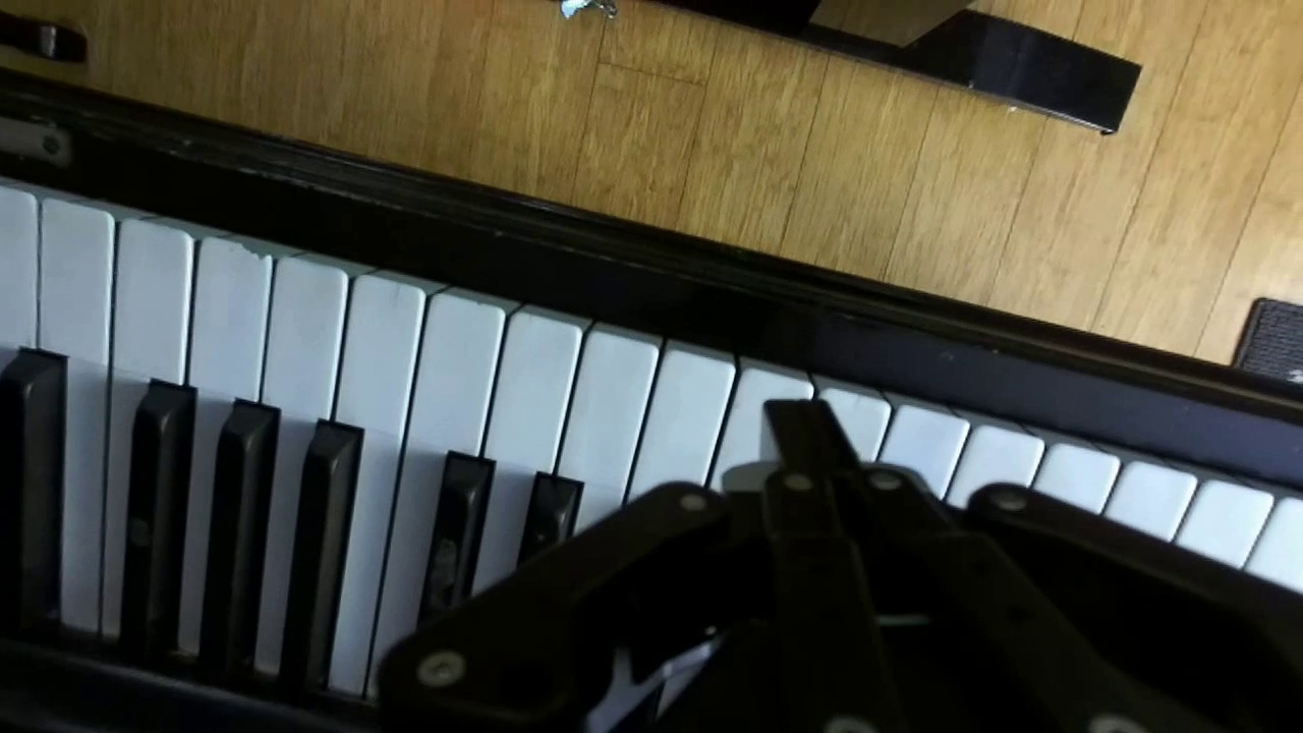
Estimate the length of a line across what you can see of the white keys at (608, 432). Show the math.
Real size ≈ 2.2 cm
Opposite edges: (568, 423), (638, 439)
Apparent size = sqrt((638 - 568)^2 + (439 - 423)^2) = 72 px
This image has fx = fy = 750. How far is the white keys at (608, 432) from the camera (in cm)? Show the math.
Depth = focal length * real size / apparent size = 750 * 2.2 / 72 = 22.9 cm
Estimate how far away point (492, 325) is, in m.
0.223
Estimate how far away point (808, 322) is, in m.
0.236
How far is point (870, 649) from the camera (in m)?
0.080
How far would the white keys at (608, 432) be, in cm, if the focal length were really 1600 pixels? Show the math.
Depth = focal length * real size / apparent size = 1600 * 2.2 / 72 = 48.9 cm
